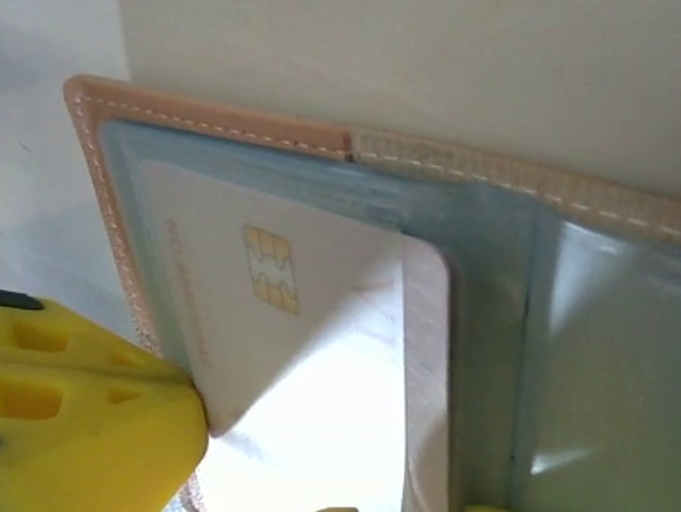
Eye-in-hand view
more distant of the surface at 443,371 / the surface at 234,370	The surface at 234,370
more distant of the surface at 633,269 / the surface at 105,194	The surface at 105,194
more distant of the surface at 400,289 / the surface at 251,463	The surface at 251,463
